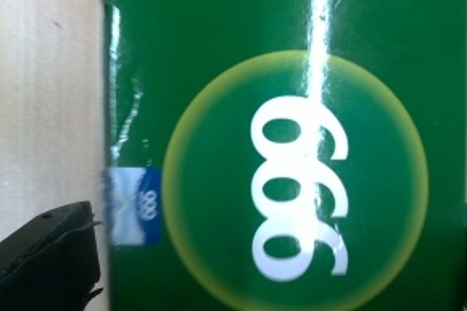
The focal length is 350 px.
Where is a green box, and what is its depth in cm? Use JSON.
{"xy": [285, 189], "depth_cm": 6.9}
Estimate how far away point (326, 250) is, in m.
0.070
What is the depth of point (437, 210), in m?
0.072
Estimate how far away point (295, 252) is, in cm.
7.0
